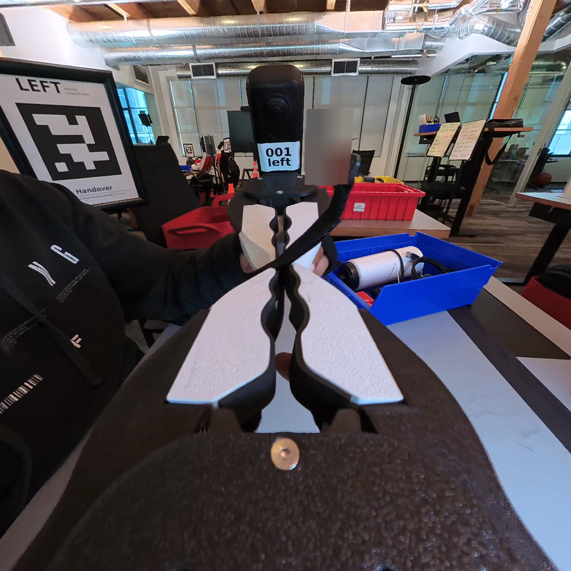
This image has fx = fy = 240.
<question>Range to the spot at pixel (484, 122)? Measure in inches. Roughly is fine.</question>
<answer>83</answer>
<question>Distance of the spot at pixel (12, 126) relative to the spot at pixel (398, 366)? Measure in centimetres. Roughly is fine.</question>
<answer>82</answer>
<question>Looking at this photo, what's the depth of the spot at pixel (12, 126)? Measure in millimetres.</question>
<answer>500</answer>
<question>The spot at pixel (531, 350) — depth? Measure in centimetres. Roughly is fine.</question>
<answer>40</answer>
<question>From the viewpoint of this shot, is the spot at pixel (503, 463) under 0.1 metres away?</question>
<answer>no</answer>
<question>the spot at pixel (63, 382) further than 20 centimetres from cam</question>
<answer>yes</answer>
